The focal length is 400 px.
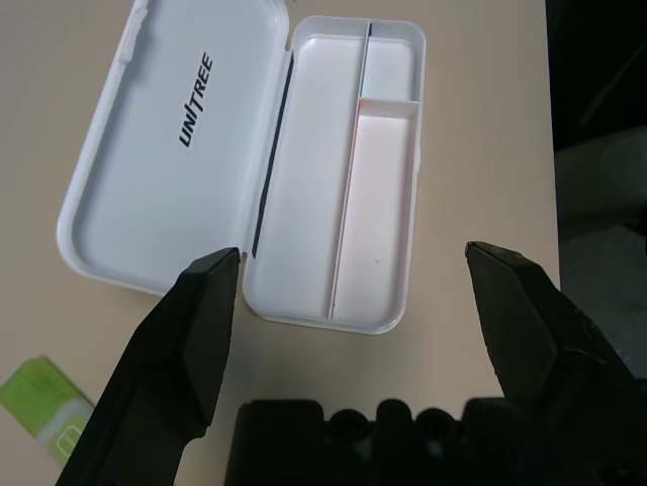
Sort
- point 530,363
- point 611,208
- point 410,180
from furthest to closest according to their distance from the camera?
point 611,208 → point 410,180 → point 530,363

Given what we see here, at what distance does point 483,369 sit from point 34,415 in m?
0.230

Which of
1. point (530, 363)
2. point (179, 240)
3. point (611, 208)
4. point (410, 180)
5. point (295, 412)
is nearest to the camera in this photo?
point (295, 412)

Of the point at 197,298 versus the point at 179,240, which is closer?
the point at 197,298

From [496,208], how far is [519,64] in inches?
4.33

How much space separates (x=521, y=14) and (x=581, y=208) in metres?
0.212

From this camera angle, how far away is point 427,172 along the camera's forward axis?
0.797 feet

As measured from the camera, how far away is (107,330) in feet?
0.704

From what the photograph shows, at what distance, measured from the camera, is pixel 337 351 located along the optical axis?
0.684 feet

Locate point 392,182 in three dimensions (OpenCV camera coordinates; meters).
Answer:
(0.041, -0.037, 0.237)

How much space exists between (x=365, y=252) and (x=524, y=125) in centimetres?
13.5

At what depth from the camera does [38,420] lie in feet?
0.656

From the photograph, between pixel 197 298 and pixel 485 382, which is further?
pixel 485 382

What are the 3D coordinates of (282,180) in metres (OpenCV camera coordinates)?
(-0.025, -0.038, 0.238)

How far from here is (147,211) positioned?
0.174 metres

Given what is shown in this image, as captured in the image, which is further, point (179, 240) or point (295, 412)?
point (179, 240)

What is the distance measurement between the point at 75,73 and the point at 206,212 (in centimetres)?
16.4

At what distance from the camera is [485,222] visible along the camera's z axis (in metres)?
0.231

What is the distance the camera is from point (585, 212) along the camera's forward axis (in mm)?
398

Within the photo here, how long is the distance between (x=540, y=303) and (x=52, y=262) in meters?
0.248

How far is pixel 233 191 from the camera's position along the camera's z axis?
0.218 m

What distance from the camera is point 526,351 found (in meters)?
0.087

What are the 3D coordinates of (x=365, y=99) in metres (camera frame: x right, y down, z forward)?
(0.026, -0.090, 0.249)
